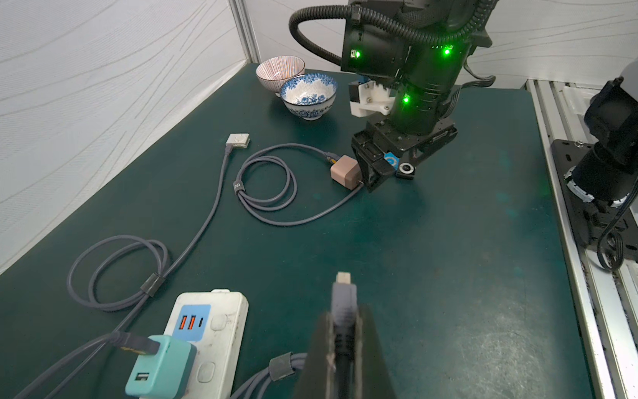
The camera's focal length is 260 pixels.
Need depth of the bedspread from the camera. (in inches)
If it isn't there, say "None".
None

Work out how far the teal charger is from the camera's viewpoint. (in inches)
If it isn't there, say "None".
around 9.2 in

Where in the image can you see a white power strip? If it isn't there, say "None".
x=215, y=342

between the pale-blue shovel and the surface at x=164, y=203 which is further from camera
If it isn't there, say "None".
None

